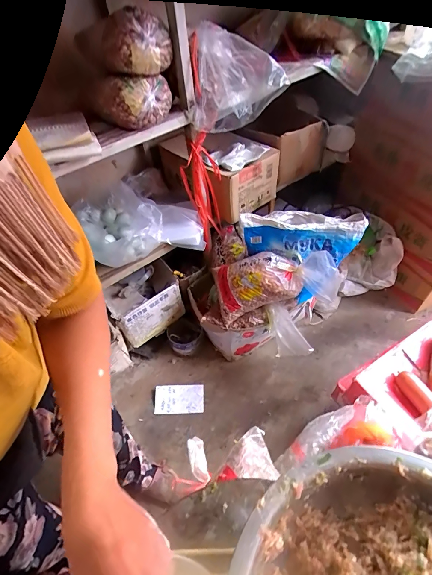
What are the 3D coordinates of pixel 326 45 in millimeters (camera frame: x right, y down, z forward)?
(352, -773, 987)

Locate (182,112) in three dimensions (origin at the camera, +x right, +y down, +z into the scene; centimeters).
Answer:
(-8.7, -45.9, 80.7)

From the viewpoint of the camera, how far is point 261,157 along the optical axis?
1017mm

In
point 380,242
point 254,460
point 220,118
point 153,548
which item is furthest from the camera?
point 380,242

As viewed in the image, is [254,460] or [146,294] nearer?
[254,460]

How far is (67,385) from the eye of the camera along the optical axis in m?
0.32

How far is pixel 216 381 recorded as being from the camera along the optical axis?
1.23m

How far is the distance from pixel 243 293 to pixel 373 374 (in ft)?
1.44

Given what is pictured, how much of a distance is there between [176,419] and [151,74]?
107.4cm

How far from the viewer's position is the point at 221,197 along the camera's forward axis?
3.383 feet

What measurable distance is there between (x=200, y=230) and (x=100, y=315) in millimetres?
720

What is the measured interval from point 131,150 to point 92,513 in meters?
1.18

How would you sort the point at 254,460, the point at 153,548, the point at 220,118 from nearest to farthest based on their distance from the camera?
the point at 153,548 < the point at 254,460 < the point at 220,118

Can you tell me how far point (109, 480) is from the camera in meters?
0.30

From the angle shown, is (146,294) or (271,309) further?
(146,294)

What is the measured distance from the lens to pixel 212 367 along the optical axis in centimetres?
125.8

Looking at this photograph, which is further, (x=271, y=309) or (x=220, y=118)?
(x=271, y=309)

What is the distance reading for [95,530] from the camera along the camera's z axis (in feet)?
0.88

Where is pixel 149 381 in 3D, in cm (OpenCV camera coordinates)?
(-26.8, 38.3, 125.2)

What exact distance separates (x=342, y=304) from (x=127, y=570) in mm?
1326

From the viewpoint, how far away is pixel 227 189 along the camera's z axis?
1007mm

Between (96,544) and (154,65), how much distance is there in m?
0.83

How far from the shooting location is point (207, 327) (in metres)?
1.15
